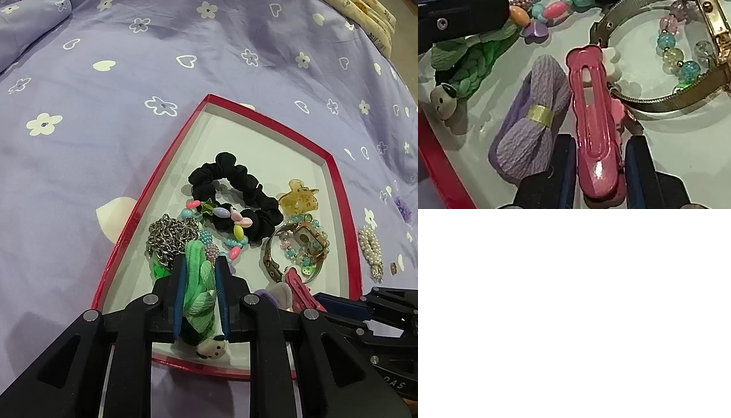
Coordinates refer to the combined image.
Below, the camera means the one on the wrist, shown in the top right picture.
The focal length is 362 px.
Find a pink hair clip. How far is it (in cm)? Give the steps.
Location: (591, 120)
Edge pixels: (575, 129), (622, 124)
Size in pixels = sqrt((622 - 575)^2 + (129 - 124)^2) = 47 px
Actual size ≈ 1.7 cm
Distance = focal length * actual size / size in pixels = 362 * 1.7 / 47 = 13.1 cm
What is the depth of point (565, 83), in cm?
14.6
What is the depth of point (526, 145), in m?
0.130
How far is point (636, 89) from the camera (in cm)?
14.8
